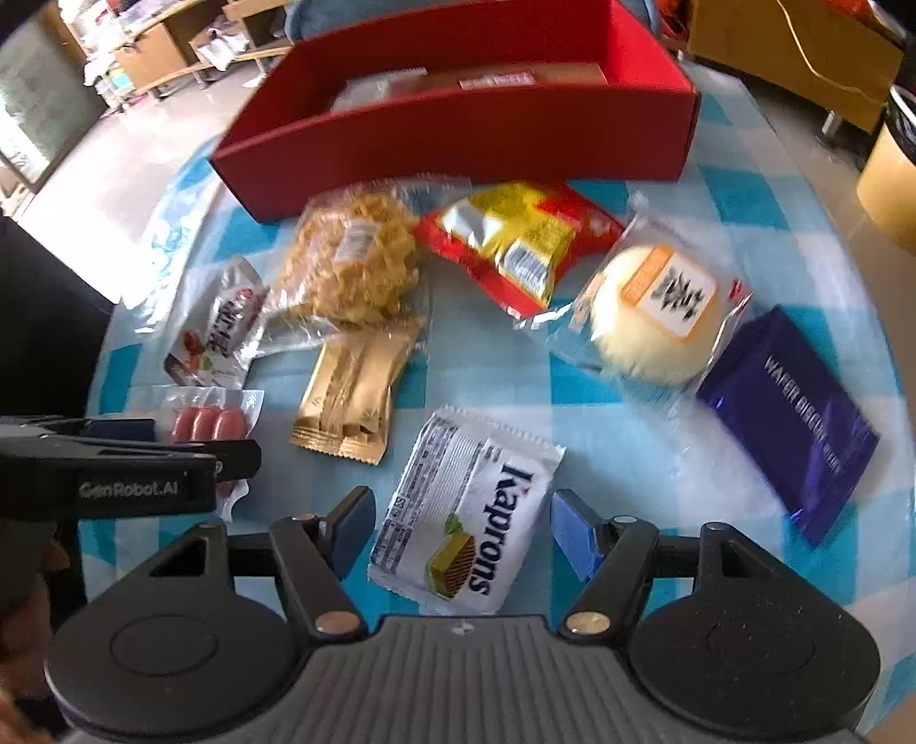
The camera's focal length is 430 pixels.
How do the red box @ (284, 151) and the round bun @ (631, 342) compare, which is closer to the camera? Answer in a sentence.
Looking at the red box @ (284, 151) and the round bun @ (631, 342), what sits nearer the lens is the round bun.
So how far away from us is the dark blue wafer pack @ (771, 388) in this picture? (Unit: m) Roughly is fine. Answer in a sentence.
The dark blue wafer pack @ (771, 388) is at a depth of 0.15 metres.
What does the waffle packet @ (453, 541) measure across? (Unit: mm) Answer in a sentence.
A gripper closing on the waffle packet @ (453, 541) needs an opening of about 51 millimetres.
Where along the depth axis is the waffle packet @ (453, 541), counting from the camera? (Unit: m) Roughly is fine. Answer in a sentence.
The distance from the camera to the waffle packet @ (453, 541) is 0.14 metres.
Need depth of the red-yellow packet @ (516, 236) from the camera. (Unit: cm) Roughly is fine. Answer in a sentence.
The estimated depth of the red-yellow packet @ (516, 236) from the camera is 18 centimetres.
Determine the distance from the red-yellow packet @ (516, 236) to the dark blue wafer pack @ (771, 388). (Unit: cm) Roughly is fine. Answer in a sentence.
From the red-yellow packet @ (516, 236) to the dark blue wafer pack @ (771, 388) it is 13 centimetres.
